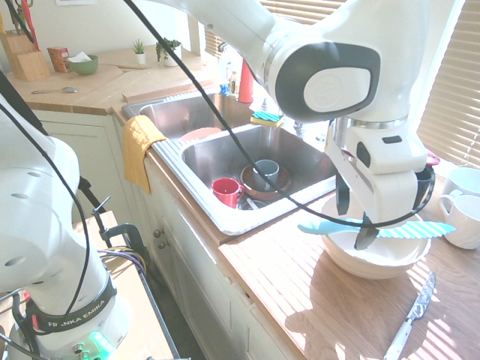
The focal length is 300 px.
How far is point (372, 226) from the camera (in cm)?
42.1
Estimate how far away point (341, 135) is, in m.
0.38
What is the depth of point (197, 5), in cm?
33.4
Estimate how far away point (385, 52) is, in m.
0.30
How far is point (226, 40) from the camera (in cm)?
37.8
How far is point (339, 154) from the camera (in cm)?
46.7
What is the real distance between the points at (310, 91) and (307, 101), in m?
0.01
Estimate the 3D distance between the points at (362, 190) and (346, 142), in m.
0.07
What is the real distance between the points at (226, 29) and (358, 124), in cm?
19.8
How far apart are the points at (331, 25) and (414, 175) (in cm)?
18.8
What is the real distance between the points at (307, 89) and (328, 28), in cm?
6.2
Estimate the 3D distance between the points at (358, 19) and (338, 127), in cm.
13.0
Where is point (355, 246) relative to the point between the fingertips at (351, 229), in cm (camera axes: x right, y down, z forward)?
-0.8, 2.0, -4.0
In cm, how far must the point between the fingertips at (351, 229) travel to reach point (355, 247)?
4.6
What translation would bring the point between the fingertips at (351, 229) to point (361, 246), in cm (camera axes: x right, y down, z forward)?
-0.2, 1.9, -4.7
